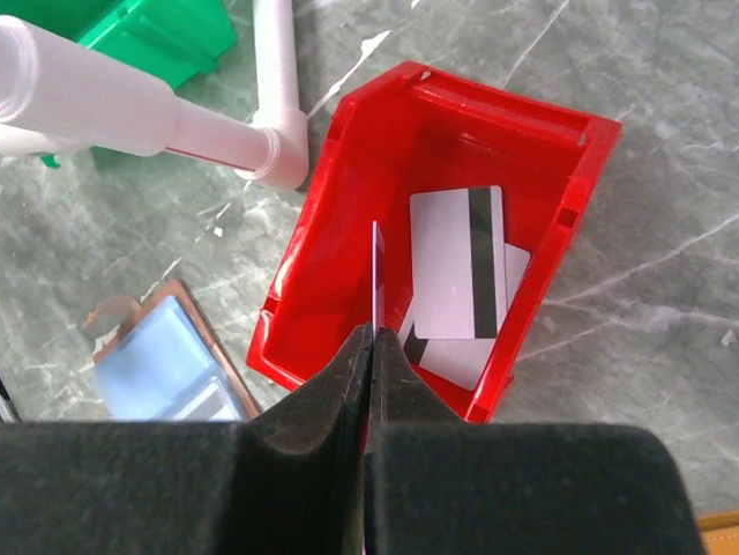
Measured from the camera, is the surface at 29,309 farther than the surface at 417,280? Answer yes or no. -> yes
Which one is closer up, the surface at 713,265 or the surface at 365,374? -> surface at 365,374
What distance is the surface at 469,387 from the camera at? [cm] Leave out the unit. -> 28.3
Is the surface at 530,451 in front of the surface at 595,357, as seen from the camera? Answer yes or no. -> yes
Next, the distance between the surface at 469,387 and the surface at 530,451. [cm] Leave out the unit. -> 26.1
